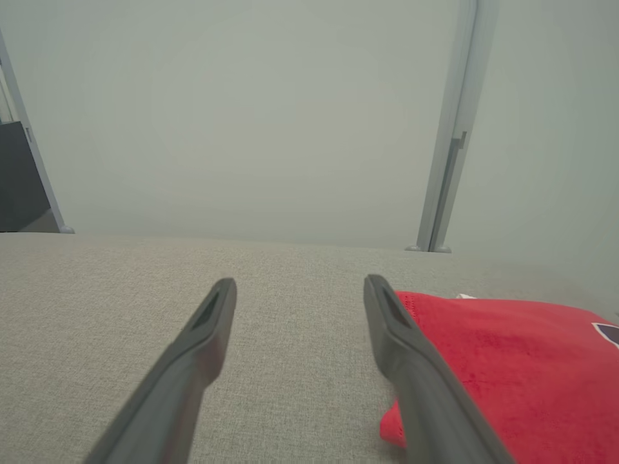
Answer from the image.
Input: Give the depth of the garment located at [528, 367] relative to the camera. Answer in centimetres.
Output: 19.6 centimetres.
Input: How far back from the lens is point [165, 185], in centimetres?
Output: 76.0 centimetres.
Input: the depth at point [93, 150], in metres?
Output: 0.731 metres.
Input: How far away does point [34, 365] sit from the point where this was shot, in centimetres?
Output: 25.0 centimetres.
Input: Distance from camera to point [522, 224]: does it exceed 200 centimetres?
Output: No.
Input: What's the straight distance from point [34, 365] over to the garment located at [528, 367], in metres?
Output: 0.379 metres.
